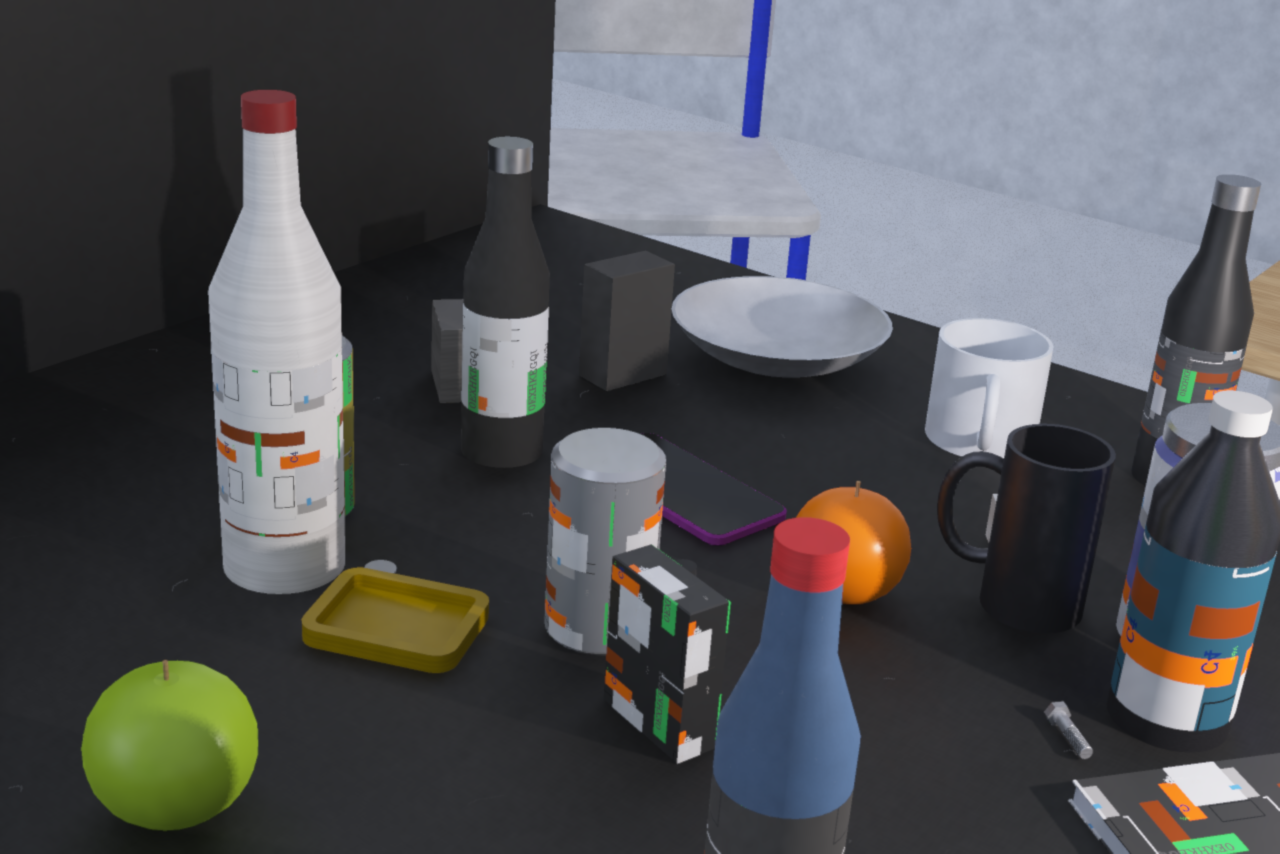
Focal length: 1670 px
Is point x=322, y=582 in front of point x=645, y=281, as seen from the camera? Answer: Yep
Is point x=1084, y=635 in front of point x=663, y=670, as seen from the camera? Answer: Nope
Is the tray at x=396, y=619 in front of point x=1211, y=393, as seen from the camera? Answer: Yep
